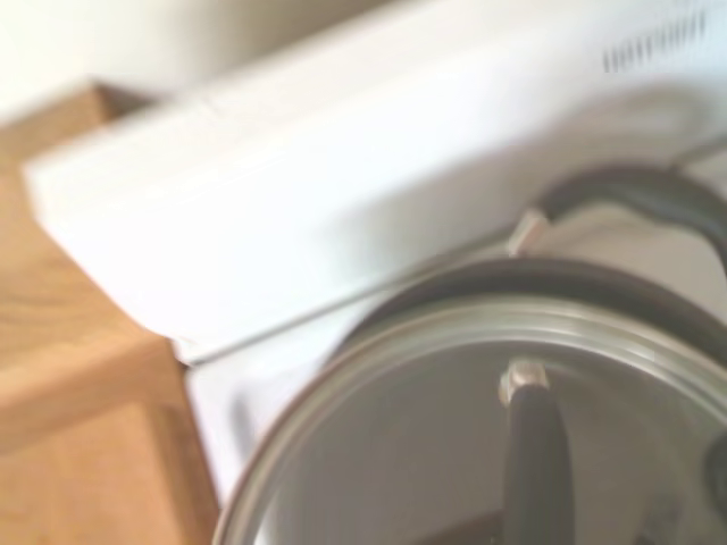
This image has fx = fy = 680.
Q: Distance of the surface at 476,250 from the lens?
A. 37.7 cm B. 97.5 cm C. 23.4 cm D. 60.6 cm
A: A
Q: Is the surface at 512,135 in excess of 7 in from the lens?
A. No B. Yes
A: B
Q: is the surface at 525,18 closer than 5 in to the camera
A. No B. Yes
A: A
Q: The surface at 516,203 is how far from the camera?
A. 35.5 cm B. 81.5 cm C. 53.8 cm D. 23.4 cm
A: A
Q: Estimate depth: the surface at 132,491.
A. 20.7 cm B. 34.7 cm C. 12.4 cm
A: B
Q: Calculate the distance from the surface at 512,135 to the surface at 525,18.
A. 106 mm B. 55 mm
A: B
